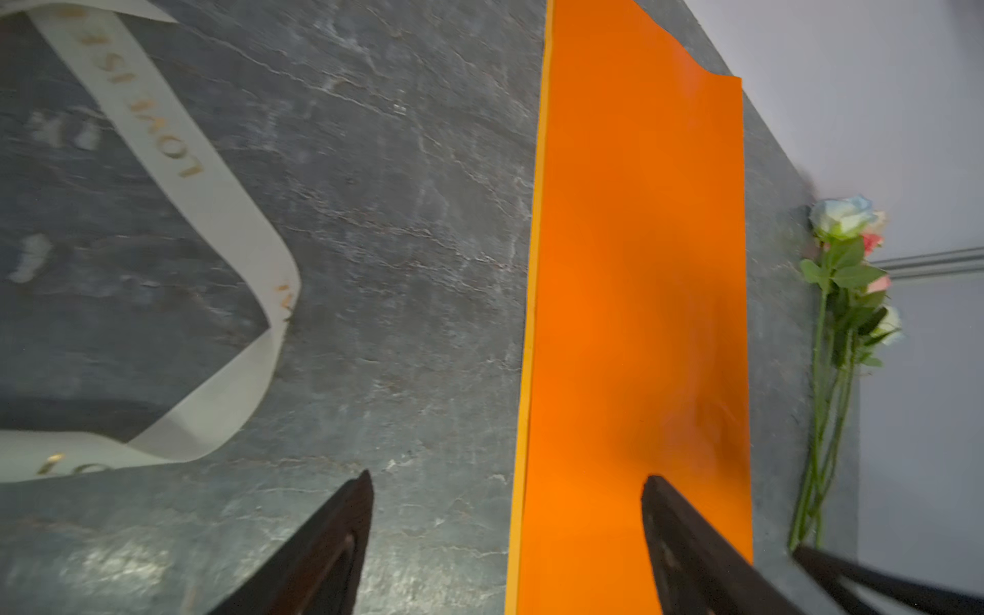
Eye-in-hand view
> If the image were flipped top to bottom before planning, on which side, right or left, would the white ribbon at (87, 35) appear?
left
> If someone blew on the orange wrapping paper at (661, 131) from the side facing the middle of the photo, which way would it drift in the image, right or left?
right
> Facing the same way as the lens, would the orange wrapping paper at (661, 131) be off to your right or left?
right
